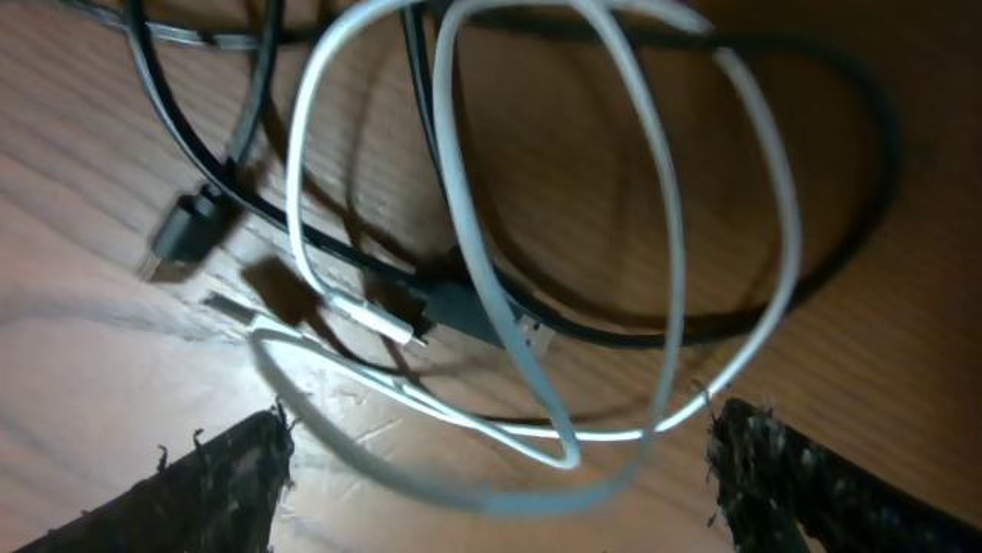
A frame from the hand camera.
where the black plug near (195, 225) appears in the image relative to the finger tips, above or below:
above
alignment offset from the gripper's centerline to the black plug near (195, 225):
8 cm left / 3 cm up
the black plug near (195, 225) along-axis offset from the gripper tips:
6 cm
